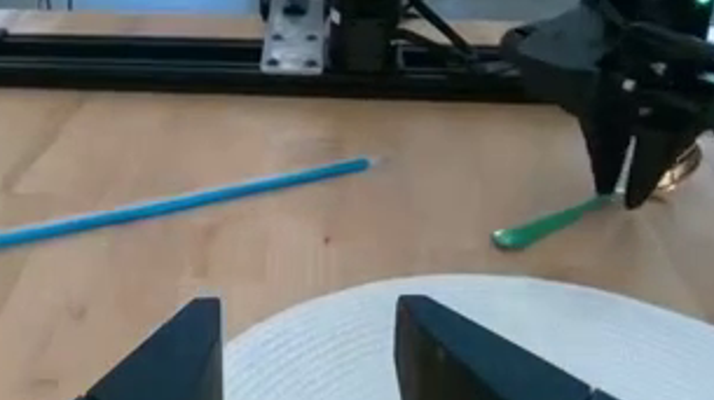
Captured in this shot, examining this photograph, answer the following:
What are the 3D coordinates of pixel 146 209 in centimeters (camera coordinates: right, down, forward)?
(-13.4, 0.6, 46.9)

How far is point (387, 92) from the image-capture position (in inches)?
24.50

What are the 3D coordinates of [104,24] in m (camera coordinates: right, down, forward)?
(-0.240, -0.167, 0.692)

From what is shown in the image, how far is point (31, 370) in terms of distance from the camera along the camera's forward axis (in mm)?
354

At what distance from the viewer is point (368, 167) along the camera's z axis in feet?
1.755

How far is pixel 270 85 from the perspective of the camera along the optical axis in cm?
61.5

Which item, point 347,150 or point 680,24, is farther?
point 347,150

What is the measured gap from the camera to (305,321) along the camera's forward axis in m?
0.399

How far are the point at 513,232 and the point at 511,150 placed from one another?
0.338 feet

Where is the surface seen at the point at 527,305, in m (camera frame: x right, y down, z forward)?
(0.089, 0.056, 0.424)

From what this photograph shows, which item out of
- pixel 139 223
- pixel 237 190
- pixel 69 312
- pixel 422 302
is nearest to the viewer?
pixel 422 302

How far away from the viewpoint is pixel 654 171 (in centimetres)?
47.0

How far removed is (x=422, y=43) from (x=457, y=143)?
0.088 meters

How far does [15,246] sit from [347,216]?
8.10 inches

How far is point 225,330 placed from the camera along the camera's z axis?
1.285 feet

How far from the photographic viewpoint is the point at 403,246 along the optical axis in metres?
0.464

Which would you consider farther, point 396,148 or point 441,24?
point 441,24

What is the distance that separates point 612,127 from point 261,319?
23.4cm

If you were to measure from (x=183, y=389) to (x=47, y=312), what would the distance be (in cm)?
35.1

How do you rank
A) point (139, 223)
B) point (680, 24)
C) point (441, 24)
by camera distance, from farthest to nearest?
1. point (441, 24)
2. point (139, 223)
3. point (680, 24)

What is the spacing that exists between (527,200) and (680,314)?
0.386 ft

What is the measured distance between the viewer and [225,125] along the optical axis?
569mm
